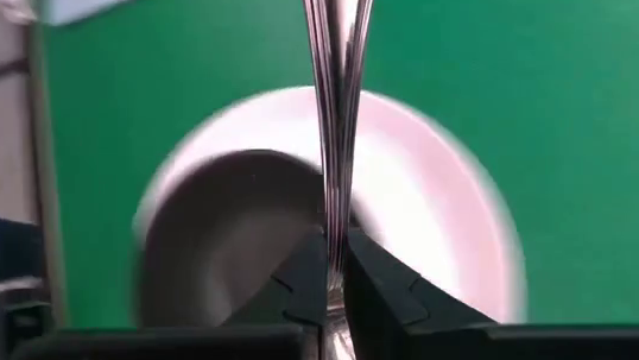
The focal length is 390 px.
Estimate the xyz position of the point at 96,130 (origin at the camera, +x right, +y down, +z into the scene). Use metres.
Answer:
(-0.200, -0.045, 0.338)

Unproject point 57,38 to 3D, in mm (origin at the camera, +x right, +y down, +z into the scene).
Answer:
(-255, -137, 363)

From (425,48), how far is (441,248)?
0.145m

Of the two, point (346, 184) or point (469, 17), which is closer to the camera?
point (346, 184)

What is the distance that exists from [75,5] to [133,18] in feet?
0.225

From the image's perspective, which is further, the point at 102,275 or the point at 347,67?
the point at 102,275

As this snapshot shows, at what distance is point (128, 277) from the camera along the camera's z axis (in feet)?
1.020

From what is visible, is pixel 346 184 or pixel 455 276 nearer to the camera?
pixel 346 184

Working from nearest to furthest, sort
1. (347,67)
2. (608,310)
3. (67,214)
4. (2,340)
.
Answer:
(347,67) → (608,310) → (2,340) → (67,214)

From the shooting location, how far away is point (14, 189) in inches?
13.77

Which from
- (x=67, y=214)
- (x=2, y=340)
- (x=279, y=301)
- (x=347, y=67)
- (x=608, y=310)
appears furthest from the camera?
(x=67, y=214)

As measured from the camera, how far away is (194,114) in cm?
31.9

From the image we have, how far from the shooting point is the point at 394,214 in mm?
263

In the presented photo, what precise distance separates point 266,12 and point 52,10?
224 millimetres

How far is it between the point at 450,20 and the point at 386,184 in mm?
131

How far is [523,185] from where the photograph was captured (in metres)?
0.259

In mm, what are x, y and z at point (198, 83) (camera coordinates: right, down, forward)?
(-102, -81, 323)

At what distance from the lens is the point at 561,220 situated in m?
0.252

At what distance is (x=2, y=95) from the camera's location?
14.51 inches

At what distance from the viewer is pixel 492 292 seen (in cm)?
23.9

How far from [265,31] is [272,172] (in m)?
0.150

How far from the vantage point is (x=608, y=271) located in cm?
24.3
